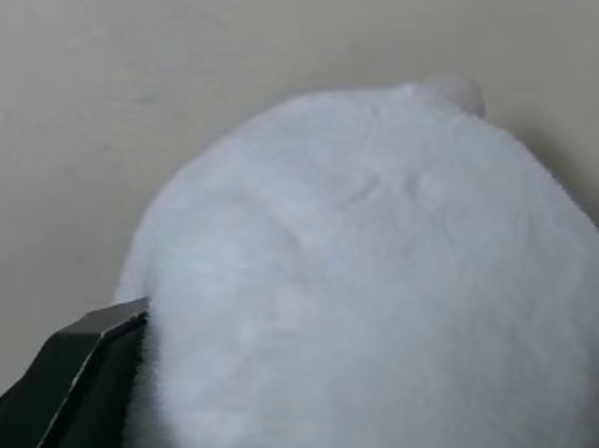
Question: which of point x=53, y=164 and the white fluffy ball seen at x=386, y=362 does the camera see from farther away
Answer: Point x=53, y=164

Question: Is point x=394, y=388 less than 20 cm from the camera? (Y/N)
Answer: Y

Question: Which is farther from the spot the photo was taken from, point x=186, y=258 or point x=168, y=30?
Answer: Point x=168, y=30

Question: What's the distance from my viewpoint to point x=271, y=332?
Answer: Approximately 7.5 cm

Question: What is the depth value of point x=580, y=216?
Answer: Approximately 9.0 cm

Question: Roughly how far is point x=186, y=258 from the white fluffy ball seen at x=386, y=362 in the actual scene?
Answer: Approximately 2.9 cm

